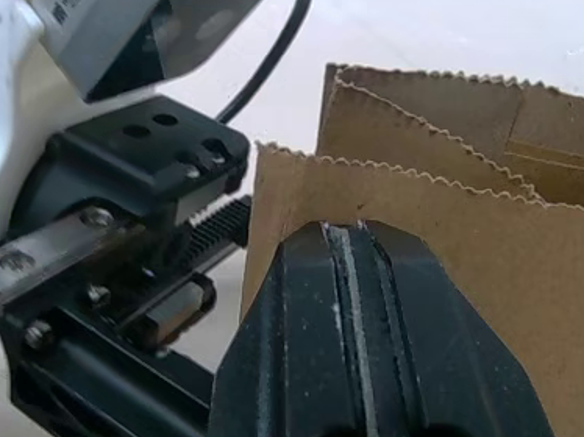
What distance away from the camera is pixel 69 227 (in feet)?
0.453

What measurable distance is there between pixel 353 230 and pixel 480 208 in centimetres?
3.0

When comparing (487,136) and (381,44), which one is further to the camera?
(381,44)

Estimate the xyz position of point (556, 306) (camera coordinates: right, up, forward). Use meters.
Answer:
(0.047, -0.016, 0.112)

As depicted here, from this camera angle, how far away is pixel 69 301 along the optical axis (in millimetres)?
127

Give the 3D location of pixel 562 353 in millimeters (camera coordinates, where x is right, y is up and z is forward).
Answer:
(50, -25, 115)

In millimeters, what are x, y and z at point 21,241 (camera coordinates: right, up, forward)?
(-58, -5, 132)

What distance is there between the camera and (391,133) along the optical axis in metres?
0.120

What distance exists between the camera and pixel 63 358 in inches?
4.80

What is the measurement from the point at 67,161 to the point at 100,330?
0.044m

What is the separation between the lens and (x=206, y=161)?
157mm

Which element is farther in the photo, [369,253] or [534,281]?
[534,281]

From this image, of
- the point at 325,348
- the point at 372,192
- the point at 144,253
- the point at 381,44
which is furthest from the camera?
the point at 381,44

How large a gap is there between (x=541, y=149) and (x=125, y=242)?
0.363 feet

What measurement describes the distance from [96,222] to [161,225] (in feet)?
0.050

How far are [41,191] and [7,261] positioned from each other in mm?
23

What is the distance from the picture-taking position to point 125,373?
0.122m

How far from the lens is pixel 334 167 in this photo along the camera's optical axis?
0.104 m

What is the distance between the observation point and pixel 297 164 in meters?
0.104

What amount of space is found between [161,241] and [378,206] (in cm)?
6.7

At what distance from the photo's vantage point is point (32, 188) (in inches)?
5.75

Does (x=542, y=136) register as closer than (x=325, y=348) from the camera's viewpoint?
No

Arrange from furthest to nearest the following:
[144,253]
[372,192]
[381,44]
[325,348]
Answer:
[381,44], [144,253], [372,192], [325,348]
